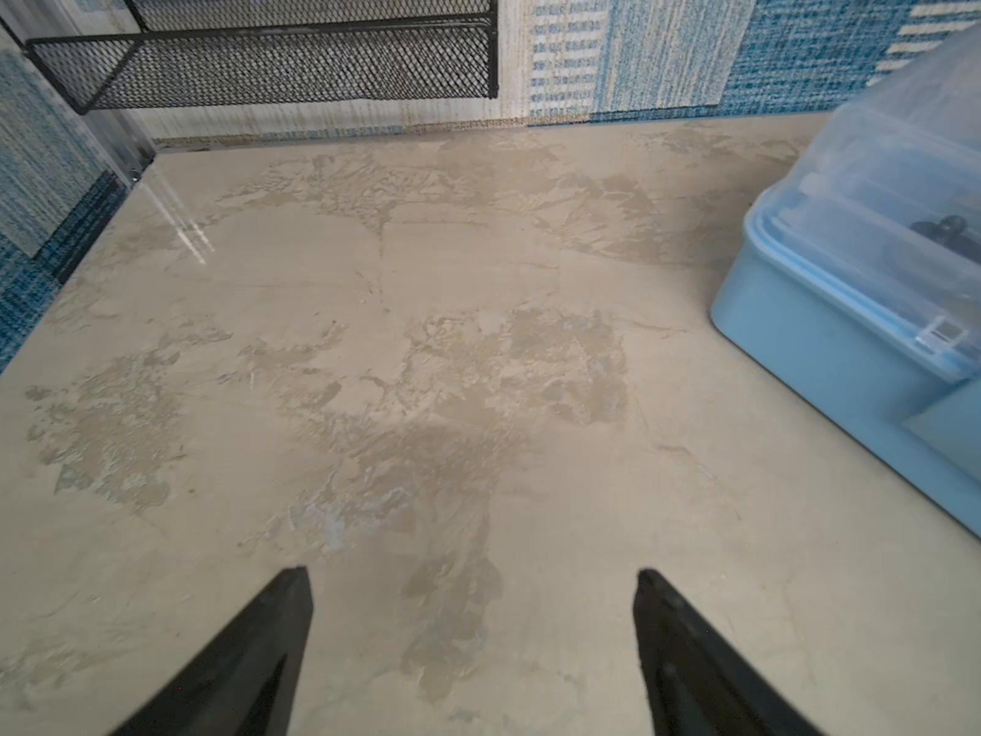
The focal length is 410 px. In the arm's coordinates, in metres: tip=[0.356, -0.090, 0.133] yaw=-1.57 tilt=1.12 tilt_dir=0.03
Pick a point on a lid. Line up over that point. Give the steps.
Lid: at (948, 250)
Spot straight below the gripper: (479, 646)
Error right in the picture ≈ 0.186 m
Error up in the picture ≈ 0.109 m
Picture right, in the arm's axes = (cos(yaw), sin(yaw)) = (cos(-1.57), sin(-1.57)) = (0.001, -1.000)
Picture up, in the arm's axes = (-sin(yaw), cos(yaw)) = (1.000, 0.001)
Move = error right × picture right + error up × picture up = 0.186 × (0.001, -1.000) + 0.109 × (1.000, 0.001) = (0.109, -0.186) m
New position = tip + move = (0.356, -0.090) + (0.109, -0.186) = (0.465, -0.276) m
Length of the move = √(0.109² + (-0.186)²) = 0.216 m
Already lined up (within 0.02 m)? 0.216 ≥ 0.02, so no
